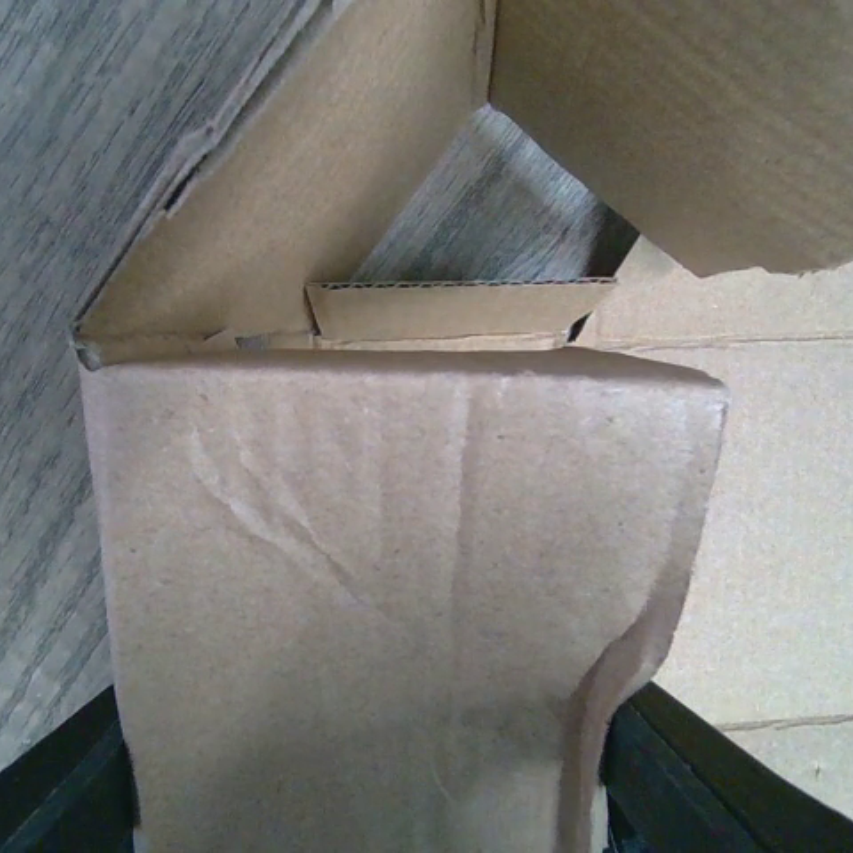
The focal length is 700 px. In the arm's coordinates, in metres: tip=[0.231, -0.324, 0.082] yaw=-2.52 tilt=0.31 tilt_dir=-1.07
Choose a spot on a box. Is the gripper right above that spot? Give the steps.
Box: pixel (292, 661)
Going straight down, the gripper lands at: (381, 686)
Gap right in the picture ≈ -0.010 m
Gap up in the picture ≈ 0.016 m
Picture right, in the arm's axes = (cos(yaw), sin(yaw)) = (cos(-2.52), sin(-2.52)) = (-0.813, -0.582)
Picture up, in the arm's axes = (-sin(yaw), cos(yaw)) = (0.582, -0.813)
Move = gap right × picture right + gap up × picture up = -0.010 × (-0.813, -0.582) + 0.016 × (0.582, -0.813) = (0.017, -0.007) m
Goal = tip + move = (0.231, -0.324) + (0.017, -0.007) = (0.248, -0.331) m
Distance to move = √(0.017² + (-0.007)²) = 0.018 m
Lined up (within 0.02 m)? 0.018 < 0.02, so yes
